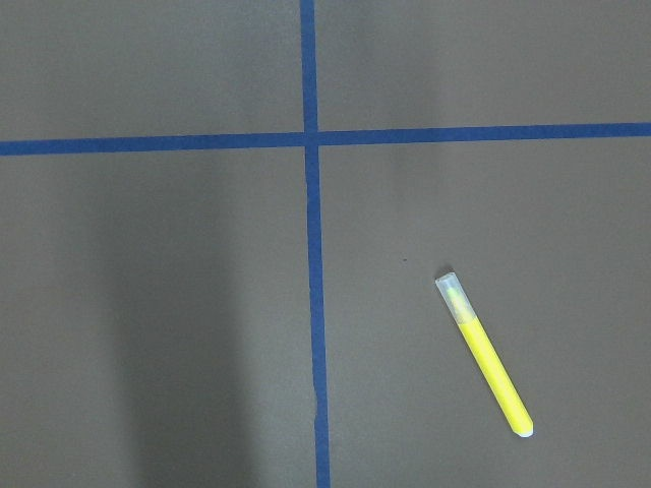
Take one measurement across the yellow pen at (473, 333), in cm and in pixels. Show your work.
True size ~ 13.7 cm
Endpoints: (443, 275), (528, 436)
Apparent size = sqrt((528 - 443)**2 + (436 - 275)**2) = 182 px
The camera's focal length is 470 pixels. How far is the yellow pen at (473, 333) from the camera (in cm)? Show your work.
Distance = focal length * true size / apparent size = 470 * 13.7 / 182 = 35.4 cm
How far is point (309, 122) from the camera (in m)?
0.335
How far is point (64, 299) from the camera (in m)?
0.335
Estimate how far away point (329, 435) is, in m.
0.349
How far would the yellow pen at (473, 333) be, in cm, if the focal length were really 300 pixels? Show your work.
Distance = focal length * true size / apparent size = 300 * 13.7 / 182 = 22.6 cm
